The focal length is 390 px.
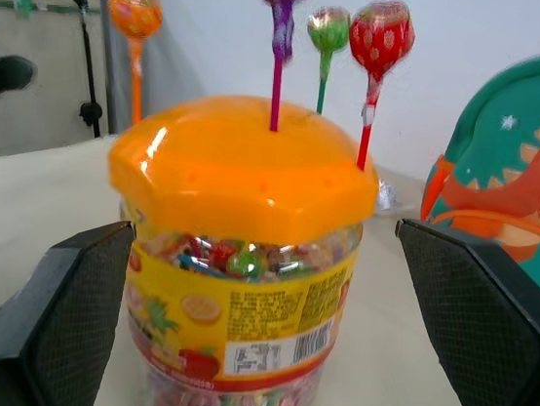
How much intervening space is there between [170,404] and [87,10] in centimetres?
114.8

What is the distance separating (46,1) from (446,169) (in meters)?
1.05

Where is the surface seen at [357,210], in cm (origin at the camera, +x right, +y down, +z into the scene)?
(4.0, 0.3, 18.0)

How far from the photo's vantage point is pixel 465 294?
0.07 meters

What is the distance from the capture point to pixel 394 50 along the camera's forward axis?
169 mm

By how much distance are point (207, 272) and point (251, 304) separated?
0.03 metres

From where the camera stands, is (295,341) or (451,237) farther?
(295,341)

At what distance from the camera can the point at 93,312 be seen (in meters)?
0.07

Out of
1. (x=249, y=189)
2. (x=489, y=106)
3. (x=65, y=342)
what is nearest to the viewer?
(x=65, y=342)

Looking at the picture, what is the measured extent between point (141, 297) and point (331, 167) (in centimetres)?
11.0

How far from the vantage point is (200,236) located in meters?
0.16

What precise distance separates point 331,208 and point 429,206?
378 millimetres

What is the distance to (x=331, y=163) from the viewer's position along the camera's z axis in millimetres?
178

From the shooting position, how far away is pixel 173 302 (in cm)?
17.1

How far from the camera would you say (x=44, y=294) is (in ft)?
0.20

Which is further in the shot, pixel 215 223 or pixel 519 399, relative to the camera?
pixel 215 223

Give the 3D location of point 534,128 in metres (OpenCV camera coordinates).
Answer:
(0.272, -0.077, 0.404)

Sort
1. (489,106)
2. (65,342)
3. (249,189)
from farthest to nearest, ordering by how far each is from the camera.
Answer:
(489,106)
(249,189)
(65,342)

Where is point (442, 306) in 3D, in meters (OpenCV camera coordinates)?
(0.036, 0.022, 0.083)

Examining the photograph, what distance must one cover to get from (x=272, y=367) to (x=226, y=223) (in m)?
0.09

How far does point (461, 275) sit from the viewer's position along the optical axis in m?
0.08

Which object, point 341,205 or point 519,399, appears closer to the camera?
point 519,399

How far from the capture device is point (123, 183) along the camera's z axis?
0.577 feet
